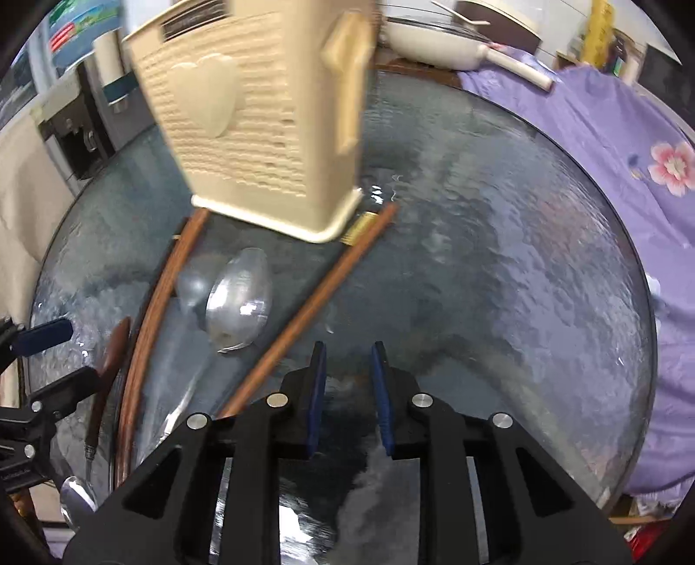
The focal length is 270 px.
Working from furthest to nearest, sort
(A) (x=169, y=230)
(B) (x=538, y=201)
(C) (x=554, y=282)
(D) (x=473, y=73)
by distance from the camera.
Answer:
(D) (x=473, y=73), (B) (x=538, y=201), (A) (x=169, y=230), (C) (x=554, y=282)

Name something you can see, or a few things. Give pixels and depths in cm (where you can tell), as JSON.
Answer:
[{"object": "metal spoon", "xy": [240, 300], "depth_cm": 12.7}, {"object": "purple flowered cloth", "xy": [607, 152]}, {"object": "cream perforated utensil holder", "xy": [261, 121], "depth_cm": 10.6}, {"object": "cream pan", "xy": [438, 38]}]

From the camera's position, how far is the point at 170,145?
14.4 cm

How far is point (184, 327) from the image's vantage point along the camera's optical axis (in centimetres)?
13.5

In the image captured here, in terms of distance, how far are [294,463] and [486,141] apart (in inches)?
14.39

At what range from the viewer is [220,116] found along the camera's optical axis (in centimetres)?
10.9

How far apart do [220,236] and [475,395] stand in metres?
0.191

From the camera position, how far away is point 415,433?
64 millimetres

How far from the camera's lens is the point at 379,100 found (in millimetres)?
321

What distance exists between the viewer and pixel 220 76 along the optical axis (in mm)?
87

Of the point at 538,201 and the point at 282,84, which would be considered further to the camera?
the point at 538,201

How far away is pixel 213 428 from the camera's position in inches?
2.53

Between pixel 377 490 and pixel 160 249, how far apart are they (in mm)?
215

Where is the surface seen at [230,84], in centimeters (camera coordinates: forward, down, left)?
(9.0, -9.0, 5.4)

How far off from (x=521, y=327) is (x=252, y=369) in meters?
0.160

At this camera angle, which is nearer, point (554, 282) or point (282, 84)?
point (282, 84)

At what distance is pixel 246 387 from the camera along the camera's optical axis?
0.116 meters

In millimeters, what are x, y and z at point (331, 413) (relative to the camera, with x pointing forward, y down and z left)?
(118, 64, 8)
